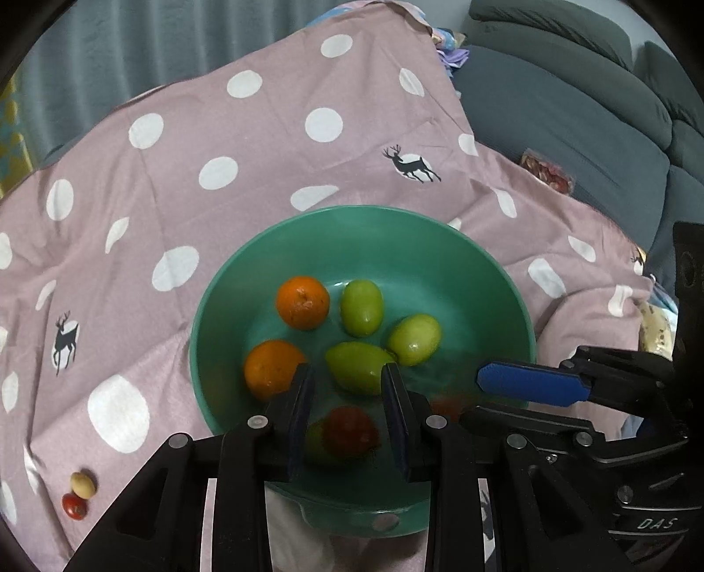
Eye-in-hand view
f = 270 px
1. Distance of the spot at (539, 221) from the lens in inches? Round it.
about 15 in
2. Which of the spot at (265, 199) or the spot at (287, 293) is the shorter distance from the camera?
the spot at (287, 293)
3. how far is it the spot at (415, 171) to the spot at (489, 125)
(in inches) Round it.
about 10 in
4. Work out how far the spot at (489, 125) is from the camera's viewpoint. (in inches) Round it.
about 17 in
